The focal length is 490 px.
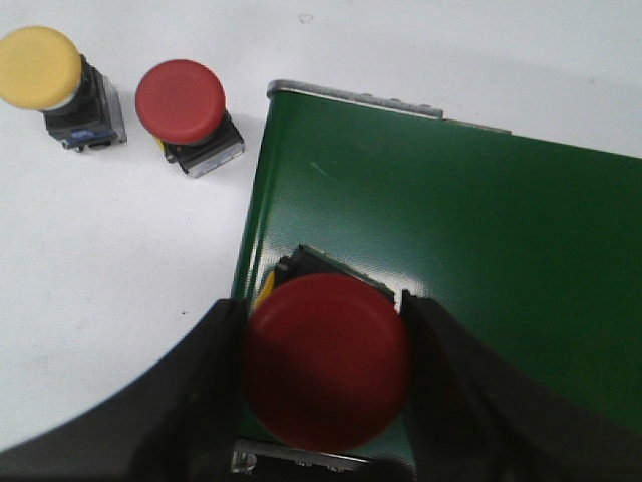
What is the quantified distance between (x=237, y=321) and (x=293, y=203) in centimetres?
12.0

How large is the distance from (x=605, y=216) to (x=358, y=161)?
0.376 feet

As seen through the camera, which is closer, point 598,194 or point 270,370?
point 270,370

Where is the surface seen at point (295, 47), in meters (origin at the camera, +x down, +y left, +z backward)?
(-0.105, 0.016, -0.302)

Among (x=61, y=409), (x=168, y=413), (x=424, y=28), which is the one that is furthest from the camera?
(x=424, y=28)

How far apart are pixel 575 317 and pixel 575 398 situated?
0.112ft

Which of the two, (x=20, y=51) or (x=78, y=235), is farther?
(x=78, y=235)

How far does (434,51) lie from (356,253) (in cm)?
15.9

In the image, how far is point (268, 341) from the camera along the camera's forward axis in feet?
0.345

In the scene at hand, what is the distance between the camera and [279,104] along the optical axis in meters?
0.225

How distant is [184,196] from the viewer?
28.6 centimetres

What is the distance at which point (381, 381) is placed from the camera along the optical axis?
10.4 centimetres

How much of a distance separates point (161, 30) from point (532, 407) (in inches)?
11.64

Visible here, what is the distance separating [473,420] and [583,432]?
0.54 inches

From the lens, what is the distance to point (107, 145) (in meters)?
0.283

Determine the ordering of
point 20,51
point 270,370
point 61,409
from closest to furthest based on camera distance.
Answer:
point 270,370
point 20,51
point 61,409

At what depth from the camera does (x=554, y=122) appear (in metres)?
0.307

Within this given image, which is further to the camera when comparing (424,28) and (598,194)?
(424,28)

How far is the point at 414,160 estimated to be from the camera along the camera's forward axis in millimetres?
224

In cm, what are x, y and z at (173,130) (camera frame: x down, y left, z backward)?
(-3.9, 6.4, -21.4)

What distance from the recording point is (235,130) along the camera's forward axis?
262 mm

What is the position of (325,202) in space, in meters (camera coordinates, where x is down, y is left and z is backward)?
(-0.008, -0.002, -0.219)

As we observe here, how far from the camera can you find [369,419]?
0.104m
